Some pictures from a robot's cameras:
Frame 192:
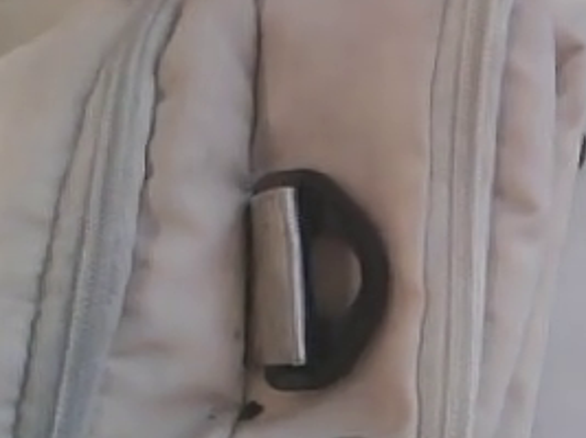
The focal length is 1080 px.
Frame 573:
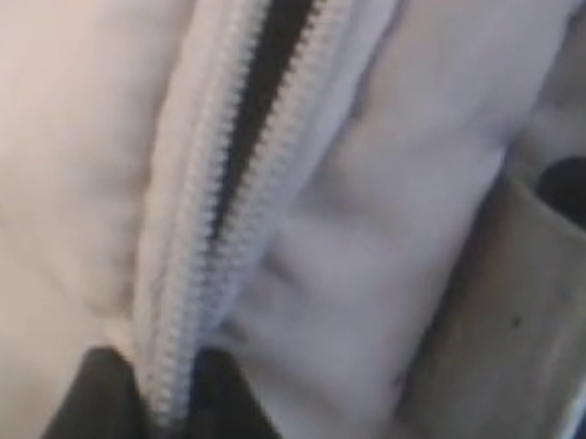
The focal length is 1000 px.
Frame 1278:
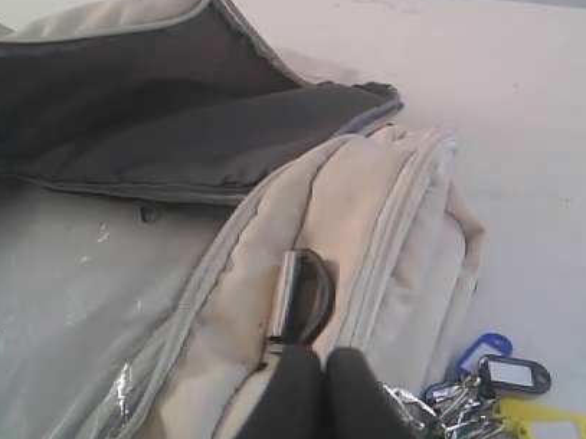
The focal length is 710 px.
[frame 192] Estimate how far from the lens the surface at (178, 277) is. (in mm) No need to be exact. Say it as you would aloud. Two hundred thirty-three millimetres
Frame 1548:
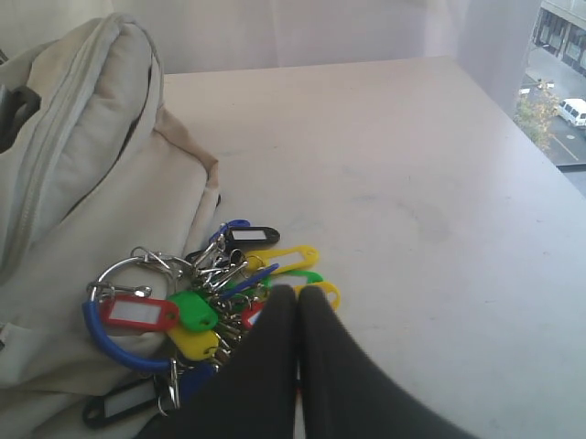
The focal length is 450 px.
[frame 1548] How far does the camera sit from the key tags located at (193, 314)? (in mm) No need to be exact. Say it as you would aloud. Two hundred ninety-five millimetres
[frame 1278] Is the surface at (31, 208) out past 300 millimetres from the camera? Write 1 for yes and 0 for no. 1
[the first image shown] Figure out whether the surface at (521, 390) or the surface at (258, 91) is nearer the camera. The surface at (258, 91)
